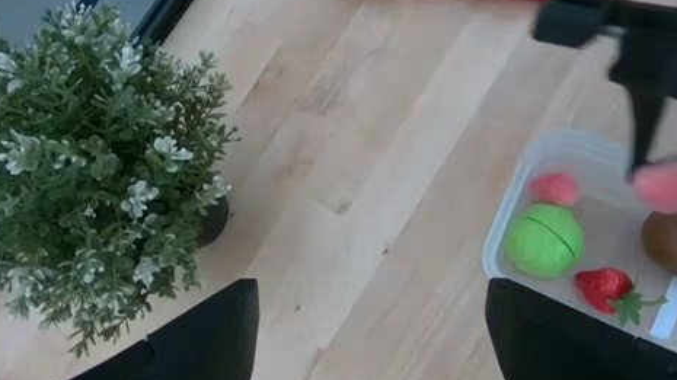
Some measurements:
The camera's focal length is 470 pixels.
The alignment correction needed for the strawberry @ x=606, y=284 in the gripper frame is 6.8 inches to the right and 3.6 inches down.
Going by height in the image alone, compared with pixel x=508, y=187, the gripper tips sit lower.
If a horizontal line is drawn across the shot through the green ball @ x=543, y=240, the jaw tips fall below it.
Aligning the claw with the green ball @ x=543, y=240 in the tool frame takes 5.2 inches to the right and 2.6 inches down.
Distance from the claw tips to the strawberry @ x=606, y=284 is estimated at 10.6 inches.
